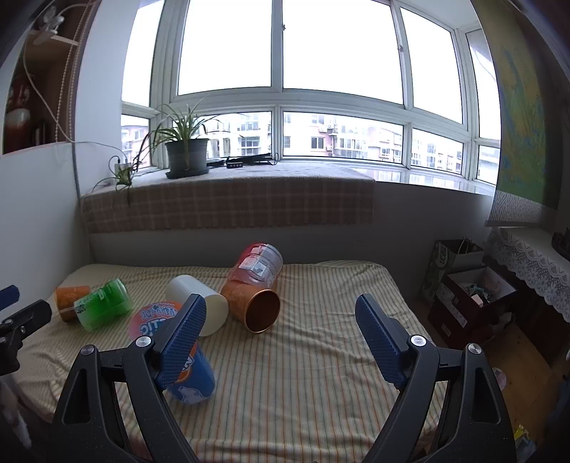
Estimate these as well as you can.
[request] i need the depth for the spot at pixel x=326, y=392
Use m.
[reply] Looks like 0.218 metres.
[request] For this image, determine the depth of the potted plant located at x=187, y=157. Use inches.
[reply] It's about 23.2 inches away.
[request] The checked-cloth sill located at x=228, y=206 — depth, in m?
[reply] About 0.552 metres from the camera.
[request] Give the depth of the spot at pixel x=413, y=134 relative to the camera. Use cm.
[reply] About 121.1 centimetres.
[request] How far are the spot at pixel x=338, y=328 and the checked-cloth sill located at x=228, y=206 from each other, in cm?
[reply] They're about 39.5 centimetres apart.
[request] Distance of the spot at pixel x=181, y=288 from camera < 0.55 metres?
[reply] Yes
